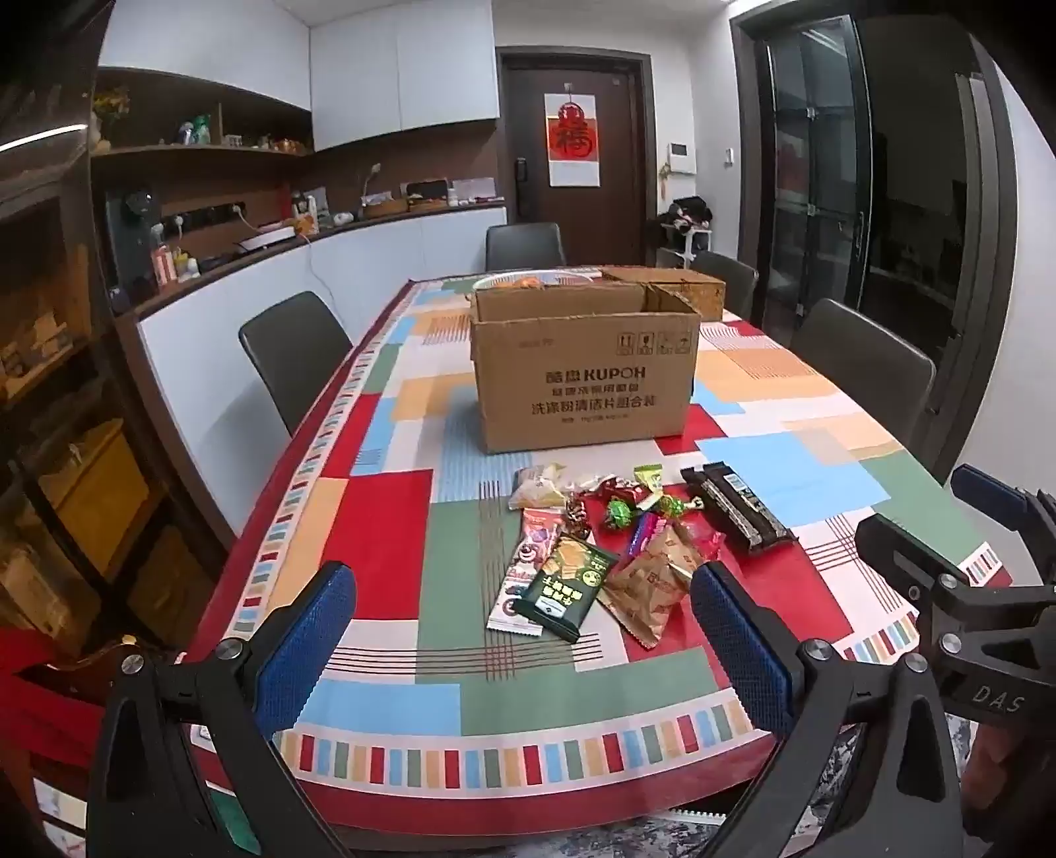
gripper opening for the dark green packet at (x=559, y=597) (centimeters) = 4.6
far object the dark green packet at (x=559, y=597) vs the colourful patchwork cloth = dark green packet
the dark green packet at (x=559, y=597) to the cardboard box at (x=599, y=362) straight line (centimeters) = 22.8
